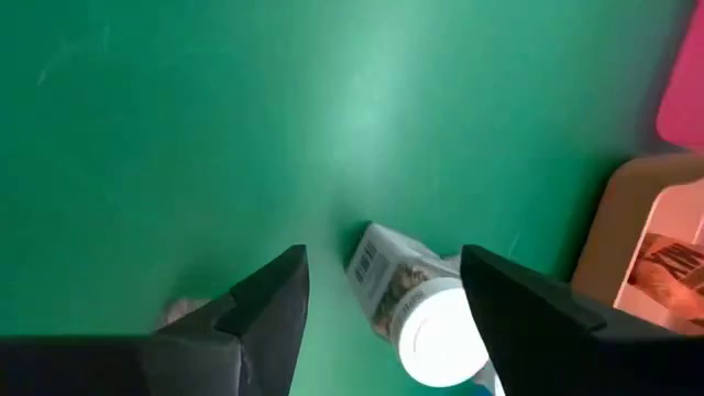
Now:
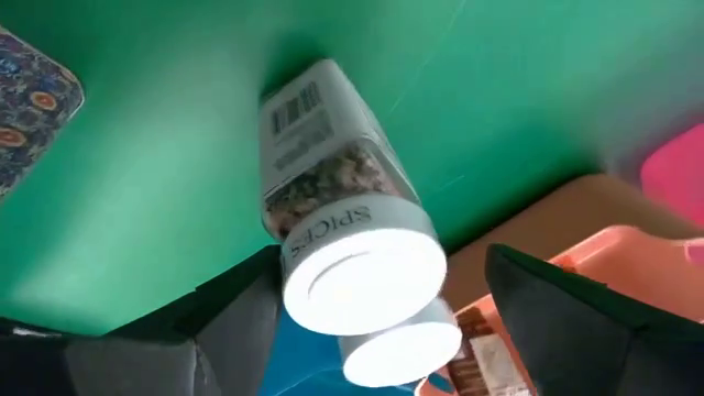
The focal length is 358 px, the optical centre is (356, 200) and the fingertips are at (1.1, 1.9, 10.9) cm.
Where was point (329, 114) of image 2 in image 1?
[384, 254]
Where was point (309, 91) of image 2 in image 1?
[368, 247]
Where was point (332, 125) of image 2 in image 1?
[388, 259]
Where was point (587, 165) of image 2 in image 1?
[616, 156]
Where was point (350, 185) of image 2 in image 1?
[409, 285]
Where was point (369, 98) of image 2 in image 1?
[406, 229]
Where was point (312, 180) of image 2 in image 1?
[390, 294]
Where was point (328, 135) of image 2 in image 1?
[387, 265]
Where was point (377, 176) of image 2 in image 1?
[422, 273]
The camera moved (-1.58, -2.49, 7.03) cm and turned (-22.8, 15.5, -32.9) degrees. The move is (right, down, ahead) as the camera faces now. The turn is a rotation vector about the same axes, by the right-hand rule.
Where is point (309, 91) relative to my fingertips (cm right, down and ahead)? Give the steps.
In image 1: (368, 247)
Lens distortion: small, but the parallax is too slight for a reliable depth
Depth ≈ 14.2 cm
Right of the camera = (x - centre x) * depth / focal length = (309 - 356) * 14.2 / 358 = -1.9 cm
Down from the camera = (y - centre y) * depth / focal length = (91 - 200) * 14.2 / 358 = -4.3 cm
Offset = (right, down, depth) - fingertips = (-1.9, -4.3, 14.2) - (1.1, 1.9, 10.9) = (-3.0, -6.2, 3.3) cm
Between the fingers? no
